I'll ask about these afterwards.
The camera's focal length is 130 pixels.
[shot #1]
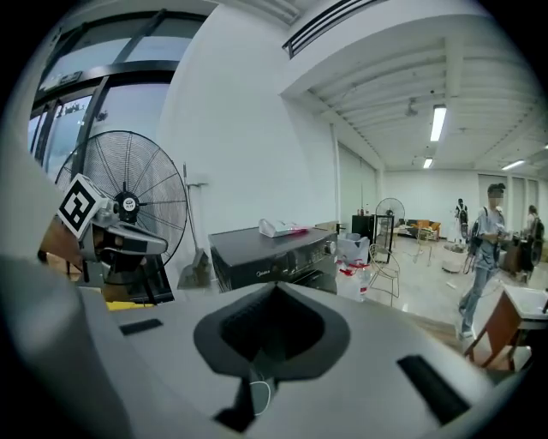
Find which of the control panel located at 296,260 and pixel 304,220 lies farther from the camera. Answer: Pixel 304,220 is farther.
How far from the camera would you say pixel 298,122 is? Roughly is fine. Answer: The camera is 1.5 m from pixel 298,122.
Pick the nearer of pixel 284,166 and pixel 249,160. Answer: That's pixel 249,160.
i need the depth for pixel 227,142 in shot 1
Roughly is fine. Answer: Looks like 1.0 m.
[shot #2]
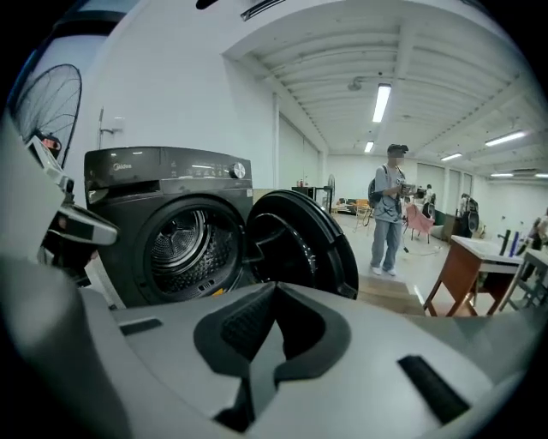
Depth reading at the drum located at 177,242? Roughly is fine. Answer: 0.7 m.
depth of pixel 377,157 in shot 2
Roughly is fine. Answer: Estimated at 4.0 m.
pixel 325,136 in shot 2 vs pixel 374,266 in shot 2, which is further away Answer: Pixel 325,136 in shot 2 is more distant.
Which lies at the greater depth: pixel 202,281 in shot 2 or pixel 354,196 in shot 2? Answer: I'd go with pixel 354,196 in shot 2.
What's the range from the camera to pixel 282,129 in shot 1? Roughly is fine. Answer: About 1.3 m from the camera.
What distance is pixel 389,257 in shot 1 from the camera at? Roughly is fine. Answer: Maybe 2.3 m.
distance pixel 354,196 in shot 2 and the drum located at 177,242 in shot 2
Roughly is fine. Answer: Roughly 5.6 m.
